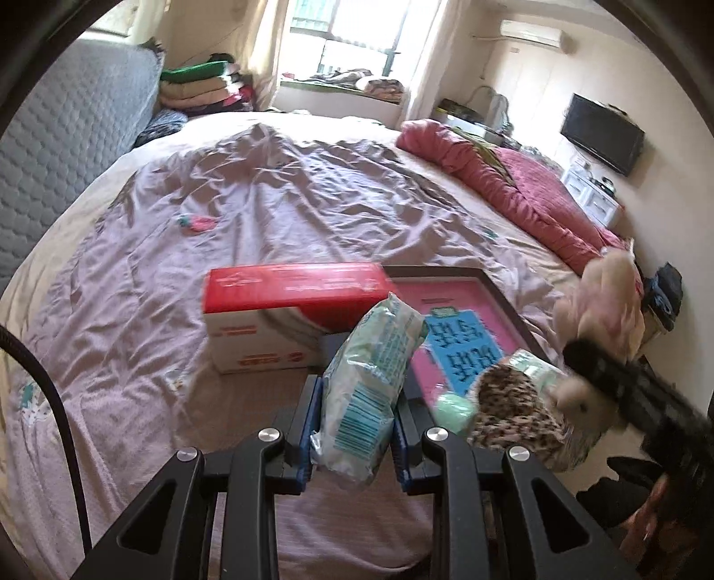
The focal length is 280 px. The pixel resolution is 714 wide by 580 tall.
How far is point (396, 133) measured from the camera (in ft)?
4.928

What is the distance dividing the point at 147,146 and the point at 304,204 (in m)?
0.824

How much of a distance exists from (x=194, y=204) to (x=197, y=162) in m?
0.174

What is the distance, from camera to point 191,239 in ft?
1.232

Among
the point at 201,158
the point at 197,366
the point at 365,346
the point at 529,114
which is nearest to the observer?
the point at 365,346

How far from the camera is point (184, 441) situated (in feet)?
0.603

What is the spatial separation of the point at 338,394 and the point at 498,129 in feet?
11.315

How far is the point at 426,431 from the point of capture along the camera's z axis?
8.0 cm

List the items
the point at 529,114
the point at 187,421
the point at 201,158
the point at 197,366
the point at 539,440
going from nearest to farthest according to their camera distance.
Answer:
the point at 539,440
the point at 187,421
the point at 197,366
the point at 201,158
the point at 529,114

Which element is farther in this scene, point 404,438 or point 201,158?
point 201,158

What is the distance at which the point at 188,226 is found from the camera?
0.388m

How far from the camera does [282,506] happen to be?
17.2 cm

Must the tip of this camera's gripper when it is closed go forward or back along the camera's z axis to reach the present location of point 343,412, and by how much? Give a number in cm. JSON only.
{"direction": "back", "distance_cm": 4.6}

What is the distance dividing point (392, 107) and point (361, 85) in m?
0.450

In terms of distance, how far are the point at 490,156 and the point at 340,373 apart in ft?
4.244

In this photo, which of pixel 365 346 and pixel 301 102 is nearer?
pixel 365 346

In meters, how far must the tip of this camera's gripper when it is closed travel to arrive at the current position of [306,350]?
0.130

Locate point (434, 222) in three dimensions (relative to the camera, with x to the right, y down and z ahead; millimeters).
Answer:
(184, -204, 585)

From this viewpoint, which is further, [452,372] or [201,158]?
[201,158]

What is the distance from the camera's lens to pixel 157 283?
29.1cm

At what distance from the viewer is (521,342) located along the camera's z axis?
36.3cm

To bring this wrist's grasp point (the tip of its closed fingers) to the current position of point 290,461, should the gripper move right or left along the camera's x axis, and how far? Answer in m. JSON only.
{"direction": "left", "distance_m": 0.019}

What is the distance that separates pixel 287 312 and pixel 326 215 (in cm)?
34.0

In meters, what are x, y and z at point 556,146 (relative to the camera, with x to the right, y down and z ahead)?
(1.944, -1.591, 1.730)

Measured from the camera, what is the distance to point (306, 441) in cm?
7.7

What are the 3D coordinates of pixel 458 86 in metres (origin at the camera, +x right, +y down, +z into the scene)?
(1.286, -2.770, 2.325)

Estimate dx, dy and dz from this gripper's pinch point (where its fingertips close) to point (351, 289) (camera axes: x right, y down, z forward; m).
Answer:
(-0.002, -0.055, 0.119)
